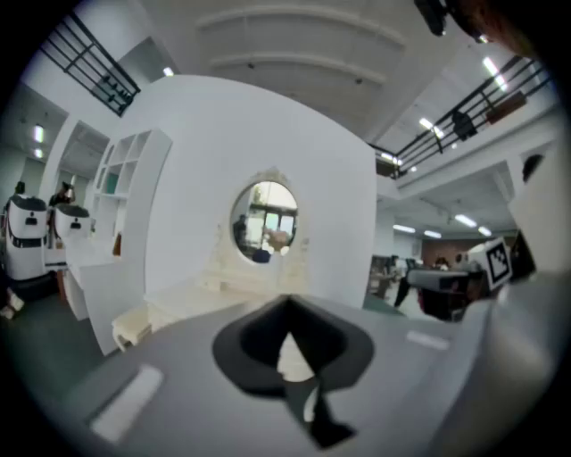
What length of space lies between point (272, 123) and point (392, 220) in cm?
382.0

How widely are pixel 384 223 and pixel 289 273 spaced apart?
138.67 inches

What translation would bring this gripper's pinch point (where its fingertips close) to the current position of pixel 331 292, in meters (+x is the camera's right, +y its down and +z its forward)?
(0.318, 0.404, 0.783)

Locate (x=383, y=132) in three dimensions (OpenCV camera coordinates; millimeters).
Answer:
(2766, -2758, 2855)

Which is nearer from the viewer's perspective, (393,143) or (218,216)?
(218,216)

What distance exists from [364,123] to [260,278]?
464.4cm

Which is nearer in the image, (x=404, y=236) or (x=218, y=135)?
(x=218, y=135)

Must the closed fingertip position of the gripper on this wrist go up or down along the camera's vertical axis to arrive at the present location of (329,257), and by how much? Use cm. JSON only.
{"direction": "down", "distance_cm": 14.8}

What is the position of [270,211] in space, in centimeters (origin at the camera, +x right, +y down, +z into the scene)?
(-10.8, -12.6, 93.4)

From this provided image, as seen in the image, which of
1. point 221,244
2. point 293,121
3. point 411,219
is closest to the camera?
point 221,244

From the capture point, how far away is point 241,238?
91.4cm

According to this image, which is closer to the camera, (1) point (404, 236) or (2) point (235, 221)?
(2) point (235, 221)

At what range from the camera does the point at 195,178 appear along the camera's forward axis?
92.1 centimetres

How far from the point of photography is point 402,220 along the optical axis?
133.89 inches

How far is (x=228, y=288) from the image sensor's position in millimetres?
802

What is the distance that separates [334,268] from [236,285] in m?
0.674

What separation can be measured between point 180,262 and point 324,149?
1.441m

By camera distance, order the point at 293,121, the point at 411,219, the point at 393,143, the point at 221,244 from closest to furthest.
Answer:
1. the point at 221,244
2. the point at 293,121
3. the point at 393,143
4. the point at 411,219

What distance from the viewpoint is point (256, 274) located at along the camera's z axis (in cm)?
85.6

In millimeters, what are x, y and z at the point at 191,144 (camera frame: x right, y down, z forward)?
(-849, -762, 941)

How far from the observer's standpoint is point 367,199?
956mm

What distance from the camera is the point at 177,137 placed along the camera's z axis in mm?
944

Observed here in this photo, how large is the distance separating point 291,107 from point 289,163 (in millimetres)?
643

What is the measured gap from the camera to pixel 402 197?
239.1cm

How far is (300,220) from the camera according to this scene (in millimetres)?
872

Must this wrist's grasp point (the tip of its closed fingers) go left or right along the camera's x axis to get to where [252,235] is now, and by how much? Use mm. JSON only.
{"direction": "left", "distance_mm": 239}

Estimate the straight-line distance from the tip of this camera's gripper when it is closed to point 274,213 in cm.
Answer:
84.3
